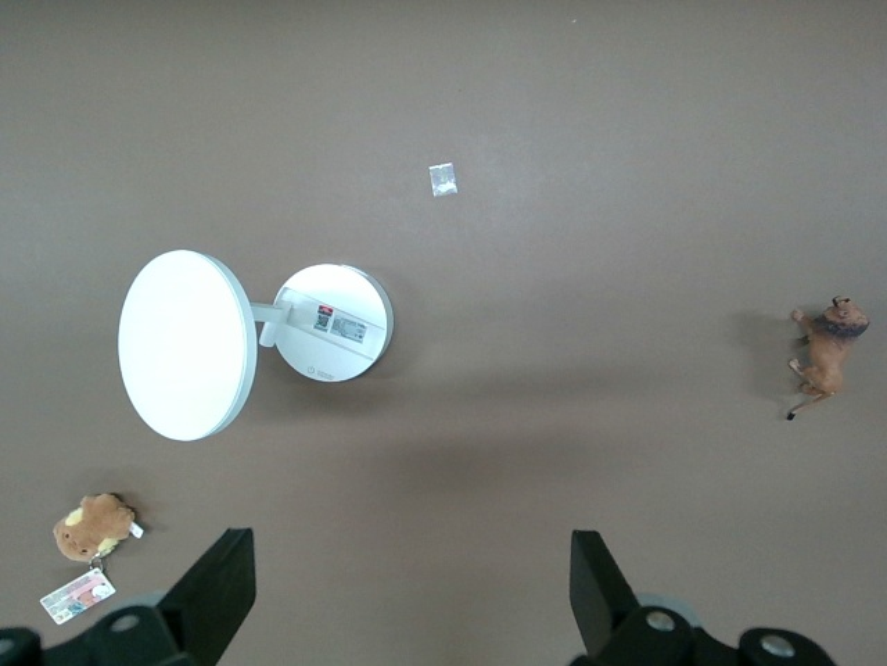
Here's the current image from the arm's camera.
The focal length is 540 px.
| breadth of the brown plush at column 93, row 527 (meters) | 0.08 |
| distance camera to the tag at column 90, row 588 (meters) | 0.62 |
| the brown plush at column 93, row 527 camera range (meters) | 0.58 |
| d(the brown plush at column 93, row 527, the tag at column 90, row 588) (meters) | 0.10 |
